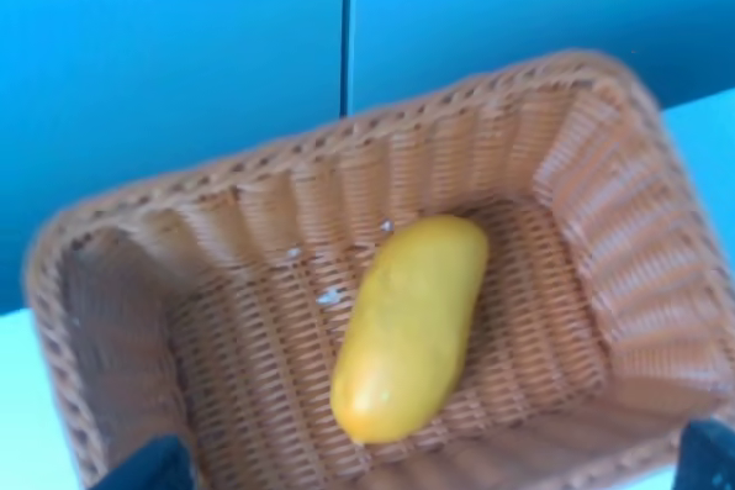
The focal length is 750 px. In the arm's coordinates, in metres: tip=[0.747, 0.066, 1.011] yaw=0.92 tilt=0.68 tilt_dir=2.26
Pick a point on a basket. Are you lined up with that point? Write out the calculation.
Basket: at (729, 343)
Spot straight below the gripper: (312, 467)
Offset right in the picture ≈ 0.176 m
Offset up in the picture ≈ 0.052 m
Picture right, in the arm's axes = (cos(yaw), sin(yaw)) = (cos(0.92), sin(0.92)) = (0.606, 0.796)
Picture up, in the arm's axes = (-sin(yaw), cos(yaw)) = (-0.796, 0.606)
Move = offset right × picture right + offset up × picture up = 0.176 × (0.606, 0.796) + 0.052 × (-0.796, 0.606) = (0.065, 0.172) m
Target = tip + move = (0.747, 0.066) + (0.065, 0.172) = (0.812, 0.238) m
Distance to move = √(0.065² + 0.172²) = 0.184 m
Lined up (within 0.02 m)? 0.184 ≥ 0.02, so no
